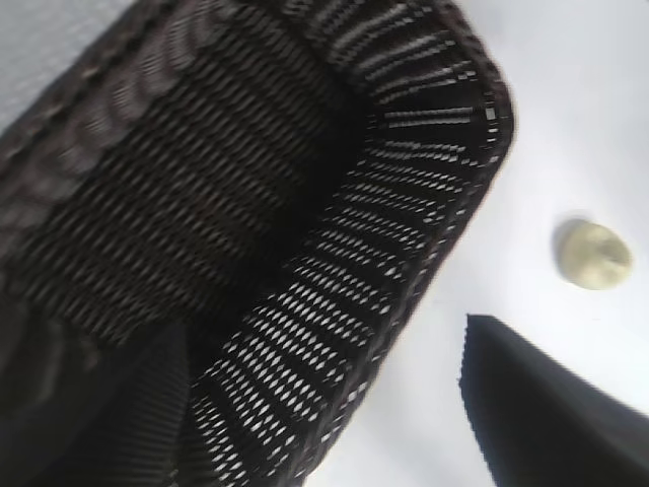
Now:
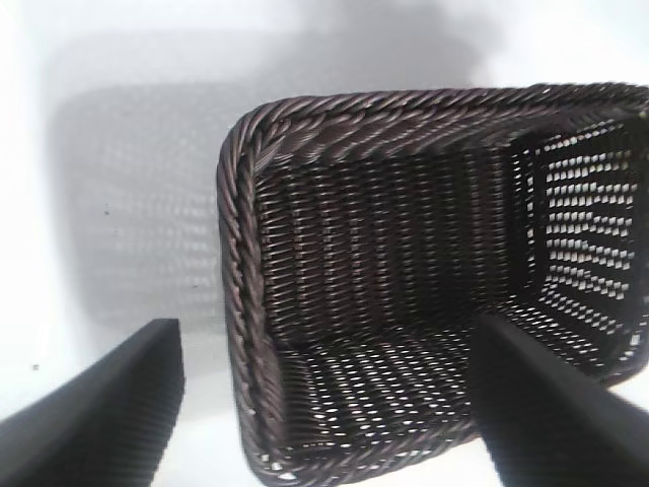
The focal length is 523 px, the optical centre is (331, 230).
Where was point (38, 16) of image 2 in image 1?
out of view
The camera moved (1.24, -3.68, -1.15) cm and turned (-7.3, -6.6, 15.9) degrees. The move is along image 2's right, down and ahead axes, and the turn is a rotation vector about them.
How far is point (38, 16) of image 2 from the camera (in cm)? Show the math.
In image 1: out of view, so can't triangulate
Estimated depth ≈ 27.4 cm
